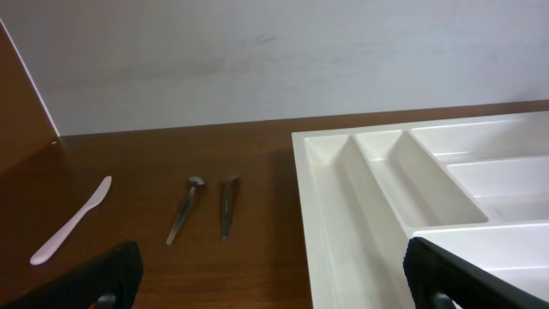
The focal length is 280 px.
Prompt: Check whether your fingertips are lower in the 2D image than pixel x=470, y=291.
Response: No.

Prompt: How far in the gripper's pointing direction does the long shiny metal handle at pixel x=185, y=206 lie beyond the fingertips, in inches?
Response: The gripper's remaining advance to be level with the long shiny metal handle at pixel x=185, y=206 is 9.7 inches.

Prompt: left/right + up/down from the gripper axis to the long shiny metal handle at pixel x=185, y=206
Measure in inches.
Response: The alignment correction needed for the long shiny metal handle at pixel x=185, y=206 in the tool frame is 4.9 inches left and 6.4 inches down.

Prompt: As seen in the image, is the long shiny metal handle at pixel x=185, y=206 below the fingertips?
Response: No.

